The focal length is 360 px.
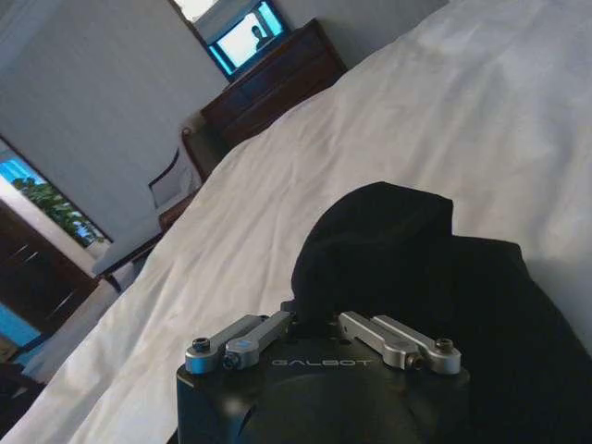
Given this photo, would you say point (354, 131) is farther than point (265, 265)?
Yes

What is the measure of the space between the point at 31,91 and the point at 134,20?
130.6 cm

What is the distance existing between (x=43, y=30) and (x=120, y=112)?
0.892m

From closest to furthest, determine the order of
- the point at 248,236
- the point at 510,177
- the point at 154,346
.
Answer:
the point at 510,177
the point at 154,346
the point at 248,236

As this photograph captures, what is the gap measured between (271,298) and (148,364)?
8.72 inches

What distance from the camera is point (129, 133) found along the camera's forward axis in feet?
11.841

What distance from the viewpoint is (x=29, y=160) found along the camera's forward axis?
384.5 centimetres

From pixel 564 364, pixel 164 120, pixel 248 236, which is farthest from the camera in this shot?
pixel 164 120

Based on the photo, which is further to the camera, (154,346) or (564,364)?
(154,346)

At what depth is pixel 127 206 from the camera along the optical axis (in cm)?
402.6

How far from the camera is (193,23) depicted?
3.044 m

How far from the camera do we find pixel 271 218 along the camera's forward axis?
59.4cm

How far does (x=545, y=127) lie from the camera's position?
0.355 m

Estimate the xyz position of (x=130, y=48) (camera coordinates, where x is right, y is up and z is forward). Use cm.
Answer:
(-143.6, 157.5, 321.0)

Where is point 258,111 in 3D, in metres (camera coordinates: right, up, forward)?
(-0.269, 0.916, 2.928)

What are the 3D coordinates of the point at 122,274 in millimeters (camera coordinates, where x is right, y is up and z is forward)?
(-1908, -558, 4073)

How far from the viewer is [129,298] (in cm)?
69.5

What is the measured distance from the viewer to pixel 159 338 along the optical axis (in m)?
0.550

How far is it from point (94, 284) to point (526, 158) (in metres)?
5.077

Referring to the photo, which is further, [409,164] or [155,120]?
[155,120]

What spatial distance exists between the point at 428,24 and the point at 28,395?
333.9 centimetres

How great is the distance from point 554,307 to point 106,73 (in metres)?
3.925

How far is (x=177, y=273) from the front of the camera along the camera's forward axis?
700 mm
